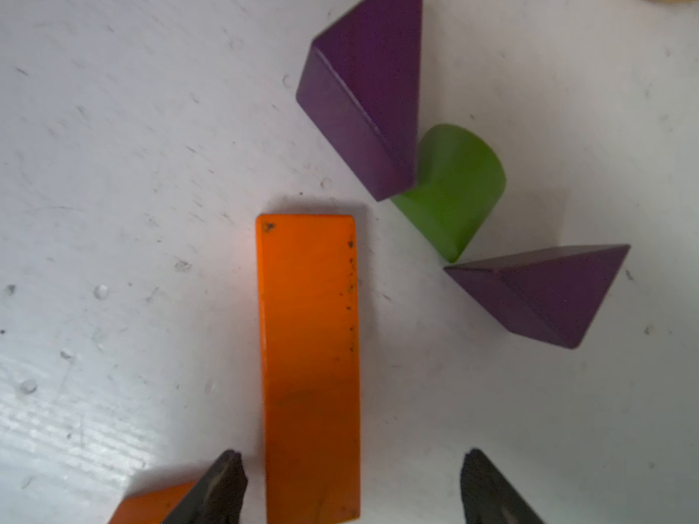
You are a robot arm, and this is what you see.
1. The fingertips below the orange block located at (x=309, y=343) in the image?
Yes
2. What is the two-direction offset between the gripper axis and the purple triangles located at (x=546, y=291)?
6.0 centimetres right, then 3.7 centimetres up
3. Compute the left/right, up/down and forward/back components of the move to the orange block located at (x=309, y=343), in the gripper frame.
1.3 centimetres left, then 2.8 centimetres up, then 1.7 centimetres forward
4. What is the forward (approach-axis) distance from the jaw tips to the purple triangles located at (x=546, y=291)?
3.1 centimetres
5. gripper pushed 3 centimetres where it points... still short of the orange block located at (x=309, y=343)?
No
